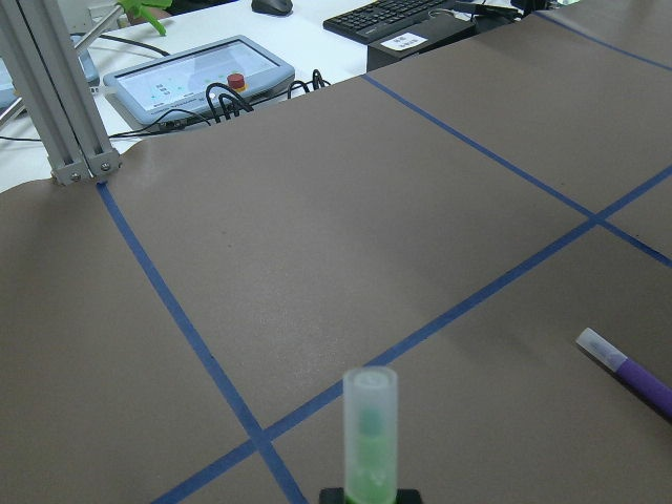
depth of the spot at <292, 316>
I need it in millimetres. Roughly 415 millimetres
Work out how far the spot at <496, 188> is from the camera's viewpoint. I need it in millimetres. Roughly 538 millimetres
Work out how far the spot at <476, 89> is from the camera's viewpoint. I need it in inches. Roughly 27.4 inches
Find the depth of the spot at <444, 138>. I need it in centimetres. Roughly 60.9 centimetres
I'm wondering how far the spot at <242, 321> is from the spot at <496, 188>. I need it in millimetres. Roughly 314 millimetres
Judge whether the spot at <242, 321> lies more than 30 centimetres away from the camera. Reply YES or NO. YES
